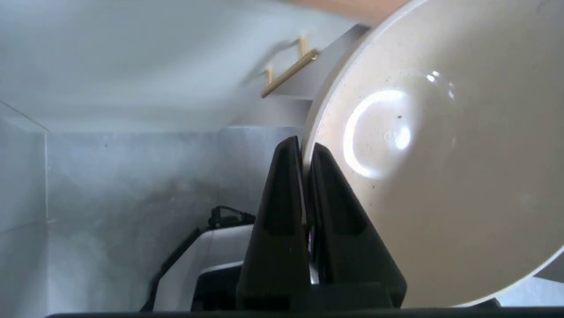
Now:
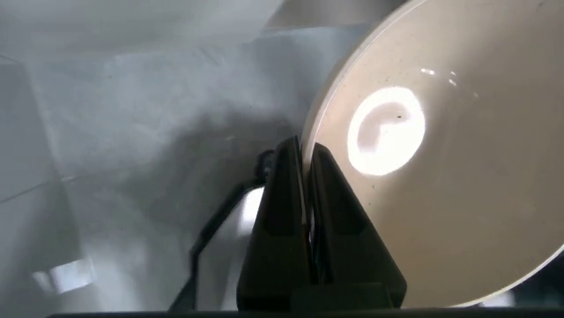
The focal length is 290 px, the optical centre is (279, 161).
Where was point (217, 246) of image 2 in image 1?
[172, 276]
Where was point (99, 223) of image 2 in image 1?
[68, 260]
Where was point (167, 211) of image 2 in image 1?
[129, 255]
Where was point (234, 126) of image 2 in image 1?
[195, 190]
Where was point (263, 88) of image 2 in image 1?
[220, 164]
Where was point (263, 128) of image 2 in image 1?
[217, 194]
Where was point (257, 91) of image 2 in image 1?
[215, 166]
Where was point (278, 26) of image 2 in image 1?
[236, 124]
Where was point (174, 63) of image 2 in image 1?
[157, 140]
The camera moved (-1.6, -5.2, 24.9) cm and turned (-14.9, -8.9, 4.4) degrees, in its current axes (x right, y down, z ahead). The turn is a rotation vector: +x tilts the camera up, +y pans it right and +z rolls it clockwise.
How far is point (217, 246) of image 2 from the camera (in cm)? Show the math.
Same point in image 1: (172, 276)
Lens distortion: small
Corrected for the turn = (172, 276) rotated by (14.9, 8.9, -4.4) degrees = (231, 198)
Disparity in y = 198 - 246 = -48 px
Pixels from centre = 198 - 161 = 37 px
Depth = (focal length * move down - pixels from centre * move ahead) / disparity = (290 * (-5.2) - 37 * 24.9) / (-48) = (-1508 - 921.3) / (-48) = -2429.3 / (-48) = 50.6 cm
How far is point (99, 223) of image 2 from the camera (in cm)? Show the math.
Same point in image 1: (68, 260)
Lens distortion: small
Corrected for the turn = (68, 260) rotated by (14.9, 8.9, -4.4) degrees = (143, 188)
Disparity in x = 143 - 99 = 44 px
Pixels from centre = 143 - 279 = -136 px
Depth = (focal length * move right - pixels from centre * move ahead) / disparity = (290 * (-1.6) - (-136) * 24.9) / 44 = (-464 - (-3386.4)) / 44 = 2922.4 / 44 = 66.4 cm
